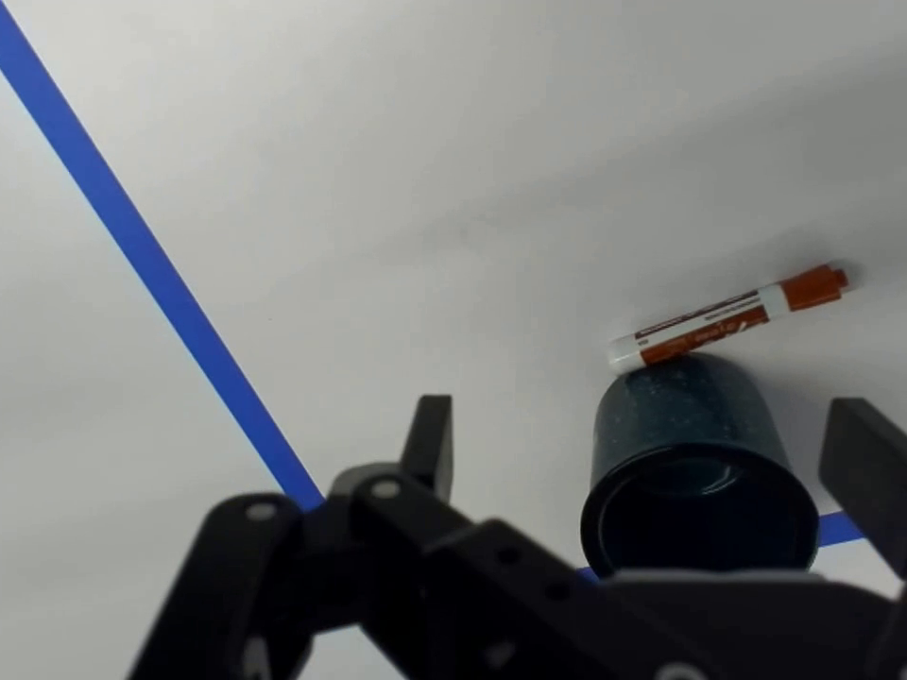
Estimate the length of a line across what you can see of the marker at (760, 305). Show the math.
True size ≈ 12.1 cm
Edges: (608, 360), (848, 275)
Apparent size = √((848 − 608)² + (360 − 275)²) = 255 px
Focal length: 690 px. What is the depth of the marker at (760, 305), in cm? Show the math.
Depth = focal length × true size ÷ apparent size = 690 × 12.1 ÷ 255 = 32.7 cm
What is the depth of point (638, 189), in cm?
32.8
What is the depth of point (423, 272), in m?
0.363
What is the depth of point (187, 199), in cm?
36.0
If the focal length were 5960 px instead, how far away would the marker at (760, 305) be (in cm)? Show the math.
Depth = focal length × true size ÷ apparent size = 5960 × 12.1 ÷ 255 = 282.8 cm
